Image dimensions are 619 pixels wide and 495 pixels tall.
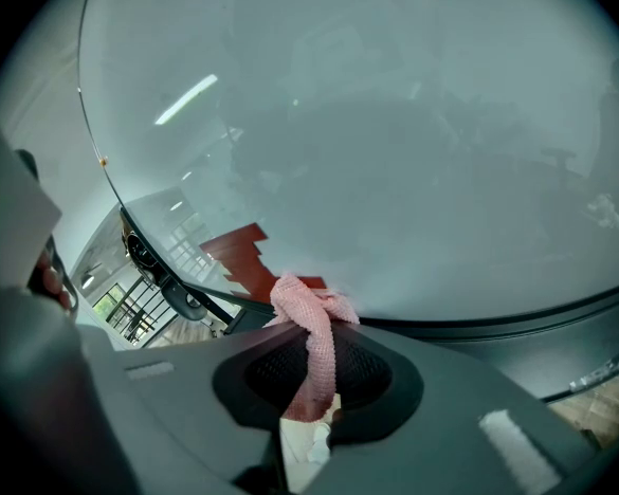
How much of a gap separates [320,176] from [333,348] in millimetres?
102

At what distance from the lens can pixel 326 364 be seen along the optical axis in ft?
0.299

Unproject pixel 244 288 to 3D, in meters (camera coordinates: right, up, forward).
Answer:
(-0.069, -0.043, 0.162)

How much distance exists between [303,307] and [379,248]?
6.1 centimetres

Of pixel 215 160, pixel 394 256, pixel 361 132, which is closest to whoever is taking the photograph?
pixel 361 132

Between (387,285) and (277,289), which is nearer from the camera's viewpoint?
(387,285)

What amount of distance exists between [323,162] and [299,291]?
8.0 cm

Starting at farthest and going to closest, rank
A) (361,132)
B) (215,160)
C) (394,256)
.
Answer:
1. (215,160)
2. (394,256)
3. (361,132)

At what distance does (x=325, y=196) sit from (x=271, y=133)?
4.0 centimetres

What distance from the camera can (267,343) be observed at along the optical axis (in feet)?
0.233

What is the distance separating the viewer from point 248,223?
0.090 m

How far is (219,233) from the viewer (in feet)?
0.372

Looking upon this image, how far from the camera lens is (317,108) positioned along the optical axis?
39 mm

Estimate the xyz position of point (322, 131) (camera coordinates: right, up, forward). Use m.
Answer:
(0.004, 0.037, 0.043)

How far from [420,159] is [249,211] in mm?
80

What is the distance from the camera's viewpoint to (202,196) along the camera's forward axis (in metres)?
0.095

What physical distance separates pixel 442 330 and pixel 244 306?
0.210 m

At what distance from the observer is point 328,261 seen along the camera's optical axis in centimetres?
8.0

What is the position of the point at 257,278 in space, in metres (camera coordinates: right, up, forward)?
(-0.044, -0.026, 0.131)

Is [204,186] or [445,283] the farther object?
[204,186]

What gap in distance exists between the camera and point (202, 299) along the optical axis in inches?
22.40

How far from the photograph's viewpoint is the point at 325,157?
0.160 ft
